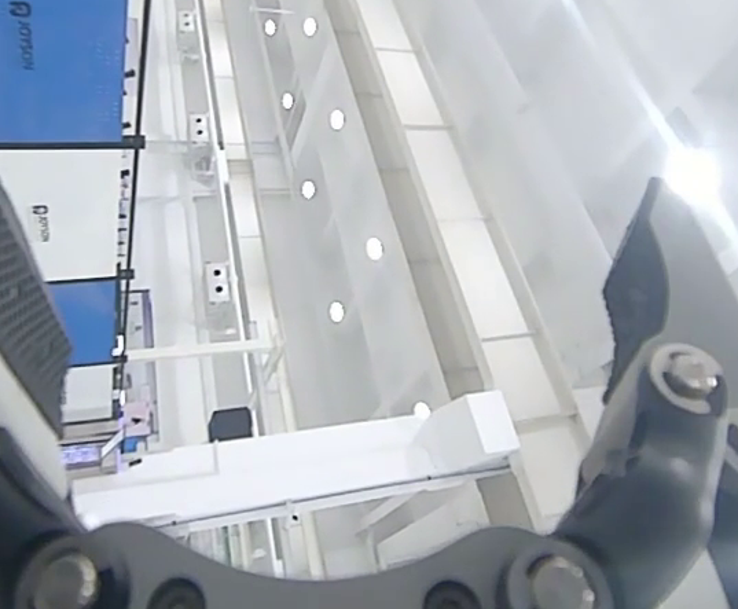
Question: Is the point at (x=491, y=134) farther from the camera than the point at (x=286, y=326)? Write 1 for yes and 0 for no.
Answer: 0

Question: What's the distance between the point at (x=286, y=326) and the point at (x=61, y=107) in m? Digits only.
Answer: 4.54

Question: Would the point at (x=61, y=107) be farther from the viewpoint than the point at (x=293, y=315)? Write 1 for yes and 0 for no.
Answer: 0

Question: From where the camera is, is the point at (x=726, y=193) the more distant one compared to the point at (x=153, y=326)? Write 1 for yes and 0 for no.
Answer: 0

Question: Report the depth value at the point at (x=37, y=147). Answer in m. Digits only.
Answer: 3.12

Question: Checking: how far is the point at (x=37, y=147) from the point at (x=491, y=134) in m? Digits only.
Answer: 4.08

